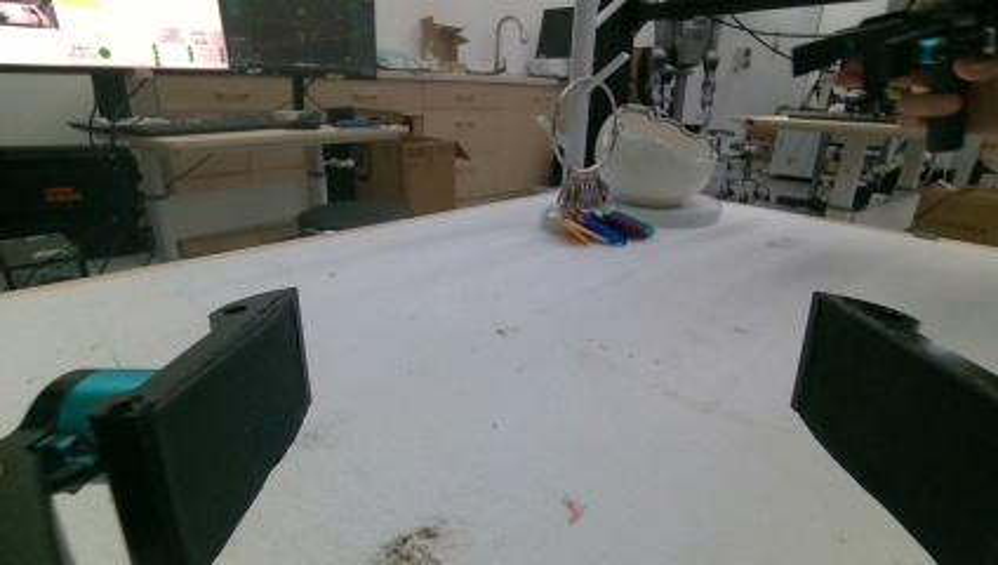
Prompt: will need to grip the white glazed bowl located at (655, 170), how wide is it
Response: roughly 10.7 cm

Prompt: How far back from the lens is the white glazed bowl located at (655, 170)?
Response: roughly 54.2 cm

